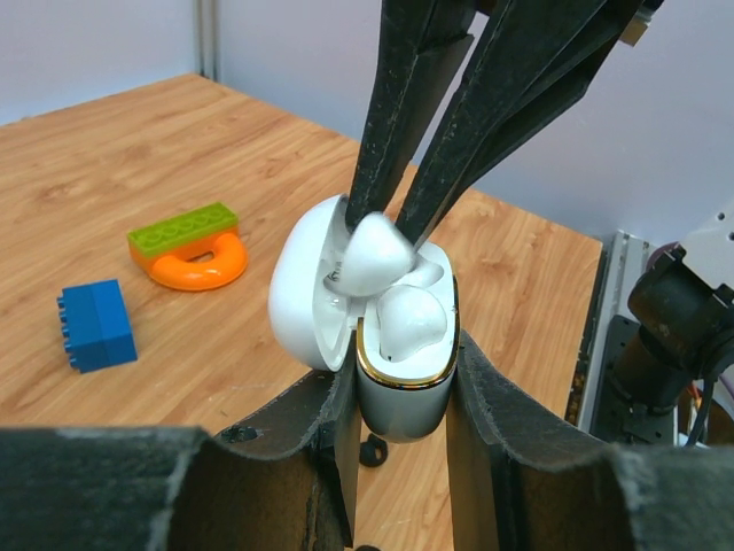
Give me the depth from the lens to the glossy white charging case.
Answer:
Its depth is about 9.7 cm.
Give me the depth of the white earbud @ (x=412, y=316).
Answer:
Its depth is about 10.4 cm.
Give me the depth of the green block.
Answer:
Its depth is about 46.2 cm.
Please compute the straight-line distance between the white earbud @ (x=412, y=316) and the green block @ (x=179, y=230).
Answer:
I'd say 42.3 cm.
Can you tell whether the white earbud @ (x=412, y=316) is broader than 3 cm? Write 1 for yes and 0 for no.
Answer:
0
